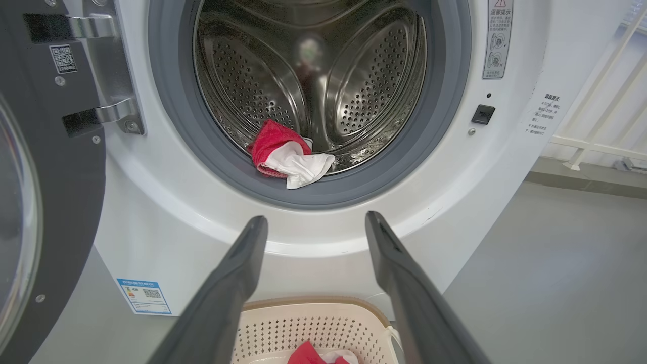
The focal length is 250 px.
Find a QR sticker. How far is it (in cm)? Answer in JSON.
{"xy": [62, 58], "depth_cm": 17.0}
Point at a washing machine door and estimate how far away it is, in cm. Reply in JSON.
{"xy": [60, 212], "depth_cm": 19.2}
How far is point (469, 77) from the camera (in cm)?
25.4
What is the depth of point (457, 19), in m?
0.220
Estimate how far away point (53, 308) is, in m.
0.204
